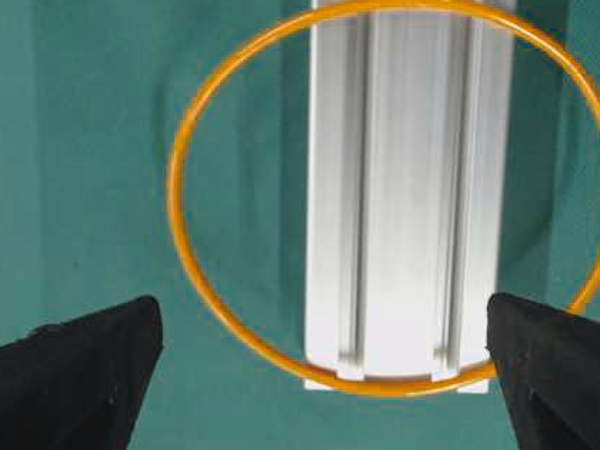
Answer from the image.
Range to the rail at (409, 145)? 28.8 cm
How far back from the lens is pixel (446, 387)? 31.3 cm
Which has the lower depth value, pixel (6, 285) or pixel (345, 7)? Pixel (345, 7)
How far away from the viewer does the rubber at (185, 150) sit? 30.8 cm
whether pixel (215, 387) is farther from the viewer than pixel (323, 233)
Return a boolean. True
Estimate the true distance between pixel (215, 387) and the rubber at (185, 150). 9.6 cm
What's the depth to pixel (56, 70)? 30.4 cm
How far away does pixel (443, 219) sit from the point where this was shot? 29.7 cm
